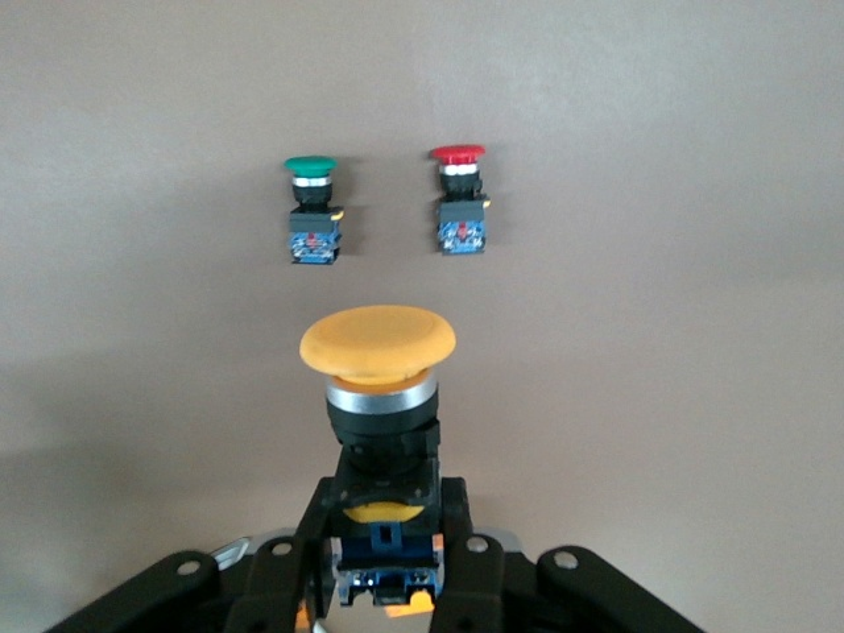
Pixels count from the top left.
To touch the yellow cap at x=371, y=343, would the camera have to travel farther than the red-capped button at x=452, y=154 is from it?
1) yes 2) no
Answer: 2
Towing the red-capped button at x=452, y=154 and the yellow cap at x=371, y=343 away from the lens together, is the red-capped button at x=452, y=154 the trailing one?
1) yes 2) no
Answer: 2
